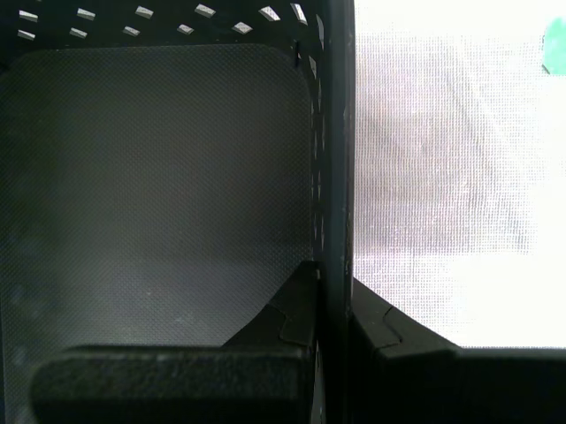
How much distance separates the camera from the spot at pixel <189, 401> in centimetres? Leave out the unit.
3.7

Check: the spot at pixel <388, 58> nearer than 20 centimetres to camera?
Yes.

What distance separates the spot at pixel <27, 173> from the camera in centimetres? Leave out the unit.
13.0

Please tell me the depth of the spot at pixel <18, 344> as seen from the camera. (Unit: centimetres) Leave out the unit.
13.6

Looking at this photo, what's the depth of the spot at pixel <44, 147> in centimetres? Leave out the unit.
12.9

